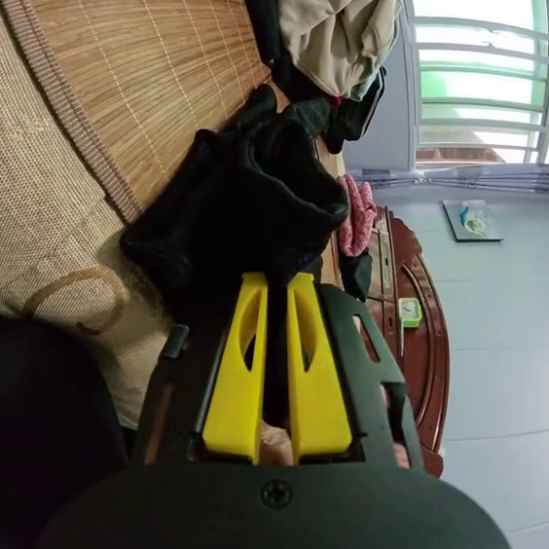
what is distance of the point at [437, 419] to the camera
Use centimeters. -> Approximately 125.0 centimeters
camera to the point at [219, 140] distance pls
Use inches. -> Approximately 8.6 inches
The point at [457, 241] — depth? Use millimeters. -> Approximately 2078 millimeters
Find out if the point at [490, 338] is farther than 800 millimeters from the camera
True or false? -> True
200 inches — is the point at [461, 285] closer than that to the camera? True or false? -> True
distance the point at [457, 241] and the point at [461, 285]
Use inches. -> Approximately 18.9 inches
